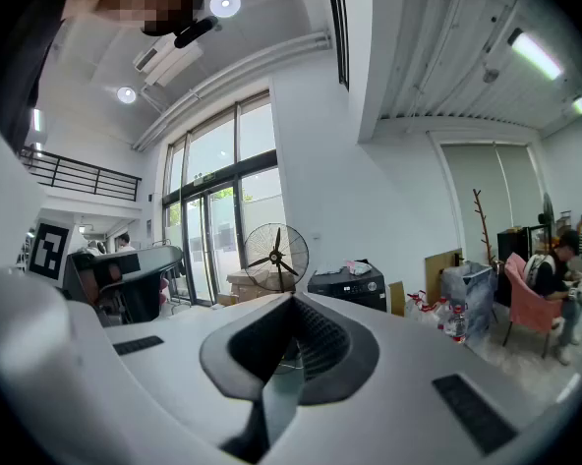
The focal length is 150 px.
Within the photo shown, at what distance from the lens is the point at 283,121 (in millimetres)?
2459

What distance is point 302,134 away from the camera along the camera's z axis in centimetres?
234.6

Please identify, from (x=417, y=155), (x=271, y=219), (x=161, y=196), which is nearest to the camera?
(x=417, y=155)

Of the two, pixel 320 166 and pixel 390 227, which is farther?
pixel 320 166

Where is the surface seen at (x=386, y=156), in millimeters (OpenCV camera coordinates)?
(1507, -1173, 1922)

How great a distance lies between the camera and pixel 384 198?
1961 millimetres

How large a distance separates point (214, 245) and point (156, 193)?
3298 mm

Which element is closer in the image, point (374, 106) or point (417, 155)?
point (374, 106)

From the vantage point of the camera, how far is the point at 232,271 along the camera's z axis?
3267mm

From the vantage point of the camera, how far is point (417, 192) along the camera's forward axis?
1.79 meters

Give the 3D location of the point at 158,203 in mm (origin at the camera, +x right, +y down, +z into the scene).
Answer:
(-4611, -961, 4134)

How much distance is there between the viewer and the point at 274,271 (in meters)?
2.42

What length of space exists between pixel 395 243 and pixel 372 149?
1.50m

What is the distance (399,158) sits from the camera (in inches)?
73.15

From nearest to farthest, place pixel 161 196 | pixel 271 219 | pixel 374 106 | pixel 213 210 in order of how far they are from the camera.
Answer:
1. pixel 374 106
2. pixel 271 219
3. pixel 213 210
4. pixel 161 196

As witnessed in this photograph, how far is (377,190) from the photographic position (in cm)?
199.4

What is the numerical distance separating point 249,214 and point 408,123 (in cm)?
352.6

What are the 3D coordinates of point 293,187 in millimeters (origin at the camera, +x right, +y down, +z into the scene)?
(40, -752, 2400)

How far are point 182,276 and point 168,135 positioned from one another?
495.7 centimetres

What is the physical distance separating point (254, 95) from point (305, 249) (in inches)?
172.61

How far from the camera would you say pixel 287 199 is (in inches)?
95.71

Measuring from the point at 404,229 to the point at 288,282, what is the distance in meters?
1.90

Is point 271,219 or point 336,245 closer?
point 336,245
